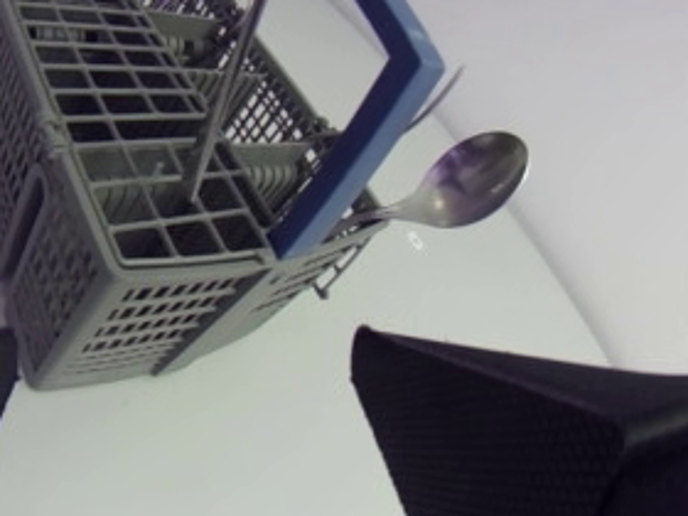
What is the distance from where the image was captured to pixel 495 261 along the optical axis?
611mm

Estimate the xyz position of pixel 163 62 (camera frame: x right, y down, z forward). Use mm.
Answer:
(-76, -85, 222)

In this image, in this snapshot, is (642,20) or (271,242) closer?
(271,242)

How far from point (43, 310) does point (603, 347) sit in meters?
0.717

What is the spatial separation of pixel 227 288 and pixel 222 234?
0.023m

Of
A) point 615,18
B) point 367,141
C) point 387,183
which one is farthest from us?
point 615,18

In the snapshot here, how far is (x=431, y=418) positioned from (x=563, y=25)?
0.701 metres

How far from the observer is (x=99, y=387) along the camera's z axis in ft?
0.820

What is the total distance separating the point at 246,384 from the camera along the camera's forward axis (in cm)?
31.1

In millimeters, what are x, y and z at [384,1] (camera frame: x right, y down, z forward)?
(16, -77, 158)

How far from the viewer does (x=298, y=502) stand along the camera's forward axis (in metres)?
0.289

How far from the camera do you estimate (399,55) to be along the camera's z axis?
15.9cm

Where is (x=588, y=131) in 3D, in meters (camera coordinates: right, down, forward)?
(0.326, -0.150, 0.666)

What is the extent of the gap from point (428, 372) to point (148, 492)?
8.19 inches

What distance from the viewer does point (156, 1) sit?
1.013 feet

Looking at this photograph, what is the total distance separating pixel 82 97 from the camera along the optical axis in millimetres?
183

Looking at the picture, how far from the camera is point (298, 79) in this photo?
0.570 meters

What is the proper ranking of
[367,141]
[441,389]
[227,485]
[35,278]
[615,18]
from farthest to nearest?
[615,18]
[227,485]
[35,278]
[367,141]
[441,389]

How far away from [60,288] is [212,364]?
0.132m

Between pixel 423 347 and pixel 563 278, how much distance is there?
2.320 ft

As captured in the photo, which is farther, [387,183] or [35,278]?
[387,183]

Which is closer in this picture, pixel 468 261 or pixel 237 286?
pixel 237 286

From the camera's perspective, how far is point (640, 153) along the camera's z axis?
635 millimetres
